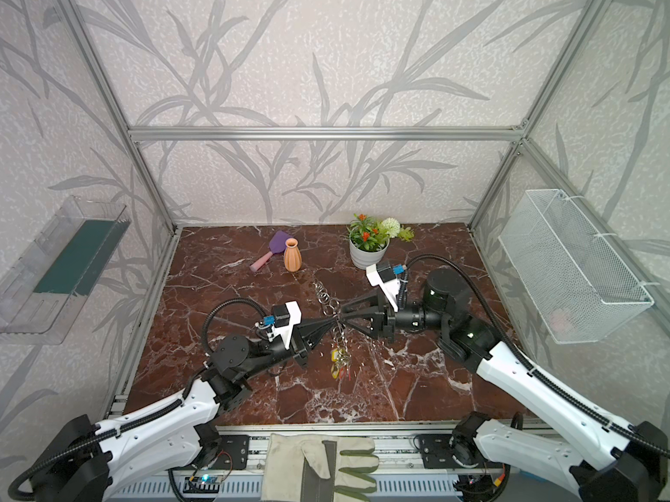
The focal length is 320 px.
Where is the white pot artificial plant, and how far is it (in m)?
(368, 239), 0.988 m
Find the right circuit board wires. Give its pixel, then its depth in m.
(479, 490), 0.724 m
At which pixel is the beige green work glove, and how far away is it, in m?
(299, 472), 0.724 m
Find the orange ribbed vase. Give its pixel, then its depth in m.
(292, 259), 1.034 m
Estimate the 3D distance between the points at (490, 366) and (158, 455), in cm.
57.5
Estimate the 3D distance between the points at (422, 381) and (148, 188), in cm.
105.3
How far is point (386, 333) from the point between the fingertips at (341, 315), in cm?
9.2
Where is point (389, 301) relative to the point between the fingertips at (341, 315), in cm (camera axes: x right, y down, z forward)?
8.1, -3.5, -4.8
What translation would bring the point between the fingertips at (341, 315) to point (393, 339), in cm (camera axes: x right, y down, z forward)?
8.9, 3.3, -4.9
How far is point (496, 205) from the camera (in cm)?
114.7
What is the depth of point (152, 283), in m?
1.123
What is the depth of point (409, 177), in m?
1.122
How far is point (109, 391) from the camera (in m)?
0.889
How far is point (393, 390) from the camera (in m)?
0.844
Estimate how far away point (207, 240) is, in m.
1.193
